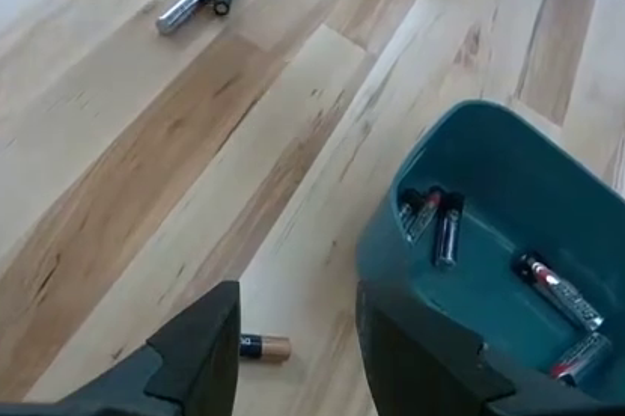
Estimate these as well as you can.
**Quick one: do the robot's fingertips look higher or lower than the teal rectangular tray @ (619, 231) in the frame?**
lower

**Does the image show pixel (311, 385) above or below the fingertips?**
below

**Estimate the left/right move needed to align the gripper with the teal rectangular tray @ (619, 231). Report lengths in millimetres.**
163 mm right

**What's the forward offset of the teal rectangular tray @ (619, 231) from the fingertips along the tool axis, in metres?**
0.122 m

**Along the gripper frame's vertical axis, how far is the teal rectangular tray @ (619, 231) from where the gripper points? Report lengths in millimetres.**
29 mm down

